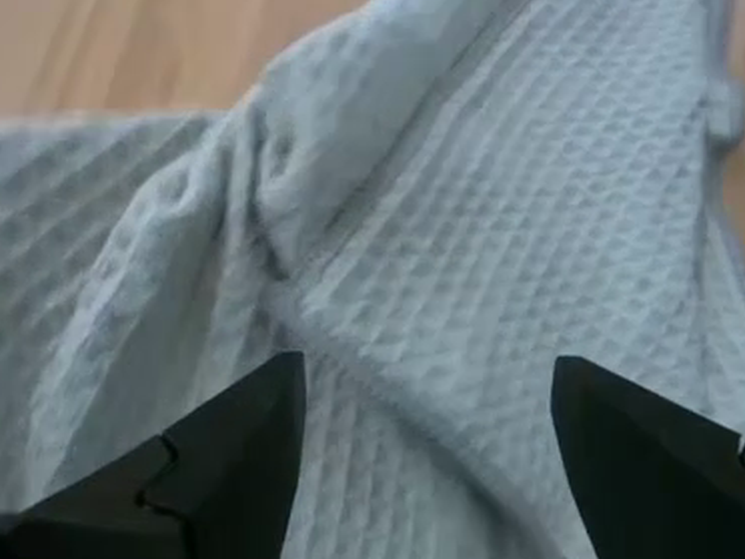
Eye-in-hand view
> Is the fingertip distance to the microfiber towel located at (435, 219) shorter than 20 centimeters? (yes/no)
yes
